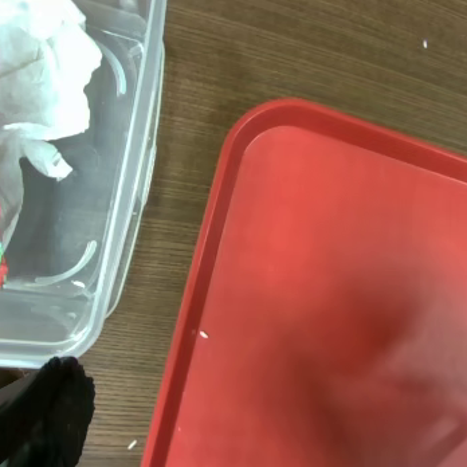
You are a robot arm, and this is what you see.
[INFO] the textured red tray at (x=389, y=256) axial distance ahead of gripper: 7.9 inches
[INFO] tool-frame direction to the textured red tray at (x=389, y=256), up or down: Down
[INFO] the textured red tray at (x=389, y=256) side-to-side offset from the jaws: Right 2.6 inches
